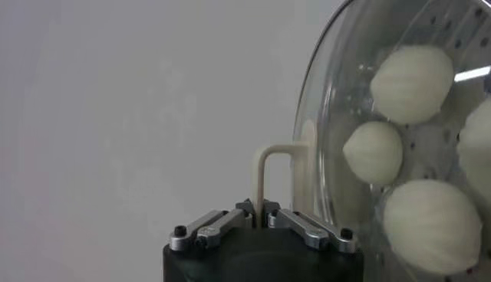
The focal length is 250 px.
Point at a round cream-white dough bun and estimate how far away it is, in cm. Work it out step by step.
Position in the image: (413, 78)
Endpoints: (380, 67), (444, 98)
Apparent size = √((444 − 380)² + (98 − 67)²) = 71 px
True size ≈ 6.1 cm
Depth = focal length × true size ÷ apparent size = 250 × 6.1 ÷ 71 = 21.5 cm
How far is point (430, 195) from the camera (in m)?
0.200
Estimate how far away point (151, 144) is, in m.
0.501
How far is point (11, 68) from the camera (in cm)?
48.8
